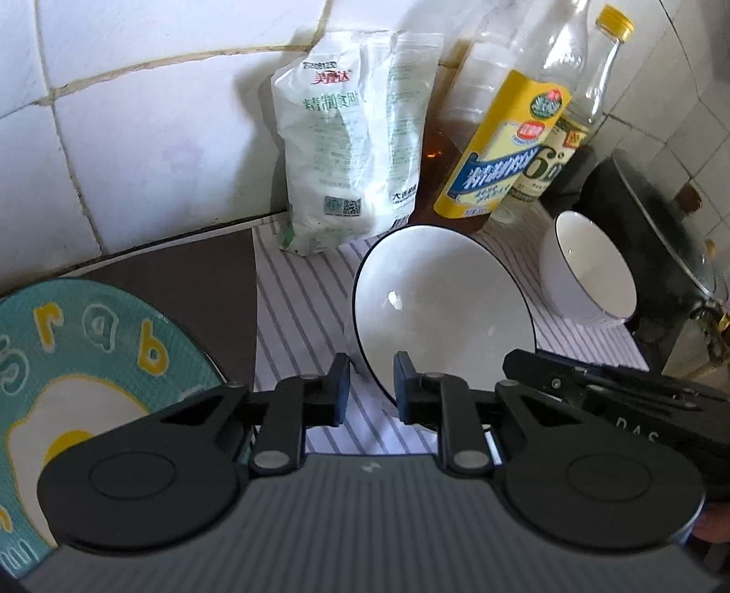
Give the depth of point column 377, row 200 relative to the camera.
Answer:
21.7 centimeters
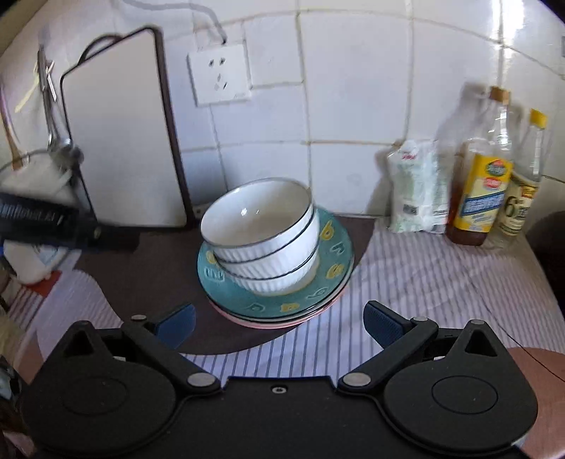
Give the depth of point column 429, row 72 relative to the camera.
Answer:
26.3 centimeters
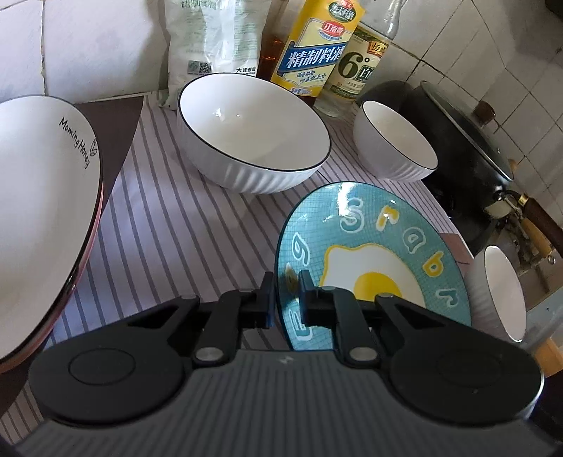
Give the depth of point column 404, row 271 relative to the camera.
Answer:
22.2 centimeters
